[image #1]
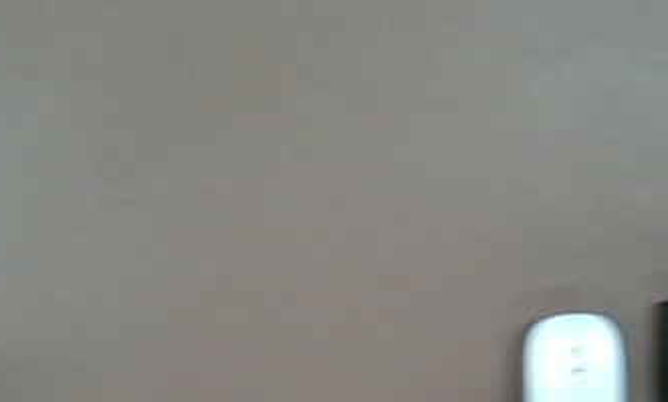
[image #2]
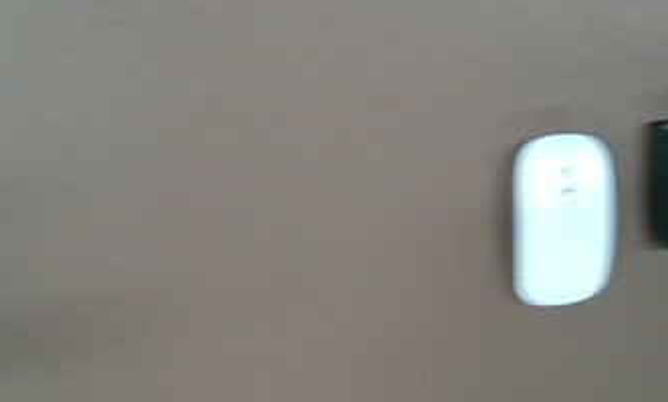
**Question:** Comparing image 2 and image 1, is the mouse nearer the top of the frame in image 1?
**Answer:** No

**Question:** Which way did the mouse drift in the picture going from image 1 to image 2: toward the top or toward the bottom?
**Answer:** Toward the top

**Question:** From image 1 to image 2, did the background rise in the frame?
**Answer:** Yes

